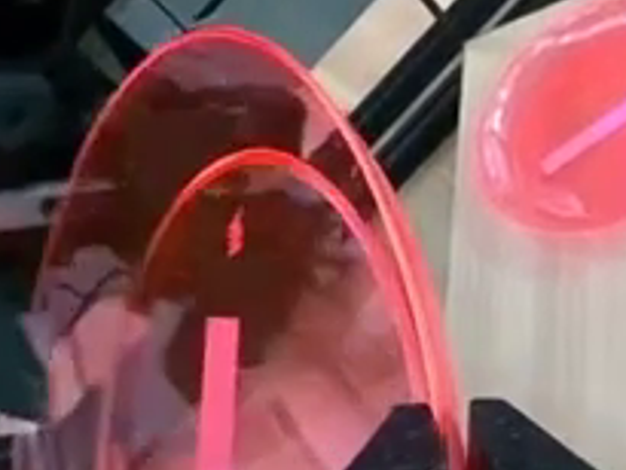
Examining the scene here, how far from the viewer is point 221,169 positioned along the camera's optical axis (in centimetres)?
18.3

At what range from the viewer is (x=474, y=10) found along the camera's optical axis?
68.5cm

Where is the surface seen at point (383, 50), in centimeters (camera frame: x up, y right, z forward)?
(13.8, 5.4, 75.0)

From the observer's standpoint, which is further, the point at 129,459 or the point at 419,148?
the point at 419,148

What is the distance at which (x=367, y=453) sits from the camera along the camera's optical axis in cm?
8.9

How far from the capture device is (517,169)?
0.536 meters

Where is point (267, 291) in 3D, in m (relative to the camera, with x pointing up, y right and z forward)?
(-0.010, -0.008, 0.172)

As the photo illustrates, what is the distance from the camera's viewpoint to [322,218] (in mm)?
157

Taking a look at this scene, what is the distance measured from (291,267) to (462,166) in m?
0.413

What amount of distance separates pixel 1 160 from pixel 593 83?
36.7 cm

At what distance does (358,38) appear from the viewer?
30.93 inches

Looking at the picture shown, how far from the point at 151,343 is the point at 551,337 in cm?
30.6

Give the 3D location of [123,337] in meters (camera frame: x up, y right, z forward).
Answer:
(-0.021, -0.038, 0.203)

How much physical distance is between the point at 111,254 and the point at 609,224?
329 millimetres

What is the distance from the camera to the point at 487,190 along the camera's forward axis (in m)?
0.543

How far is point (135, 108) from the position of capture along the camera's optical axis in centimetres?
19.5

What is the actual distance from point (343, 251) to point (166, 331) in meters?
0.055

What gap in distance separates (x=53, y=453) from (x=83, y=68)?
0.117m

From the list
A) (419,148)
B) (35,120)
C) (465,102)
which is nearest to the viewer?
(35,120)

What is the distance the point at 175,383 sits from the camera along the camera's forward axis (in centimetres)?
18.9

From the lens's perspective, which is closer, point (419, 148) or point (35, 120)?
point (35, 120)

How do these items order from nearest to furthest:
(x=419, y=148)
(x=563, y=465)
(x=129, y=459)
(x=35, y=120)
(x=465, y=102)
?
(x=563, y=465)
(x=129, y=459)
(x=35, y=120)
(x=465, y=102)
(x=419, y=148)
